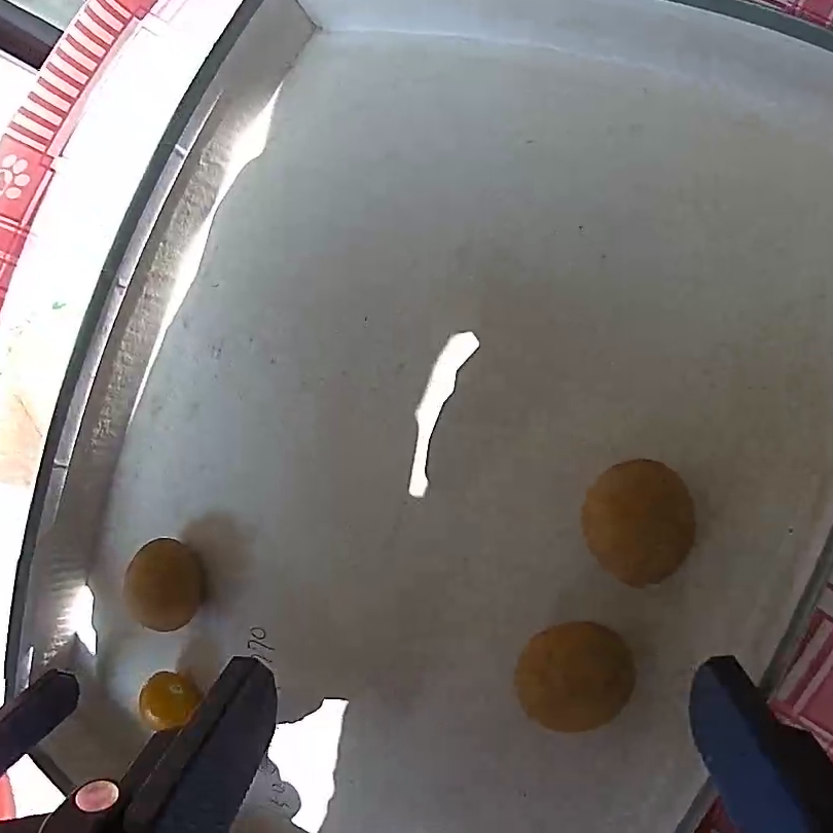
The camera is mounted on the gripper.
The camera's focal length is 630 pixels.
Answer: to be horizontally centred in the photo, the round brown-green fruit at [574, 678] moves left.
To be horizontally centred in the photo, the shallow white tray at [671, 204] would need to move left.
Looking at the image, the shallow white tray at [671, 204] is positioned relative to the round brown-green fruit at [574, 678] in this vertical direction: up.
